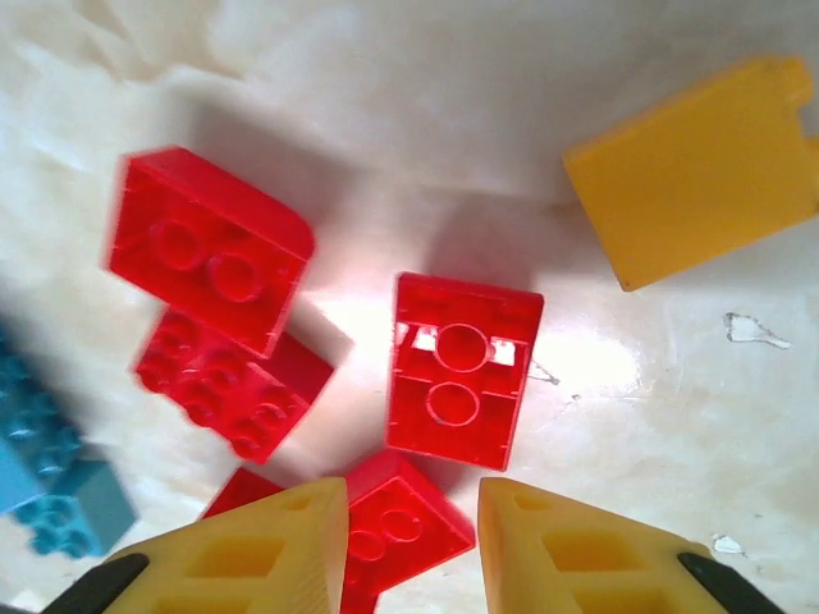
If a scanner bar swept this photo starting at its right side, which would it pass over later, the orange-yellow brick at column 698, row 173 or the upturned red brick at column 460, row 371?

The upturned red brick

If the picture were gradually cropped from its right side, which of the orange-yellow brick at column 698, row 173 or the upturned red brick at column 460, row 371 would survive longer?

The upturned red brick

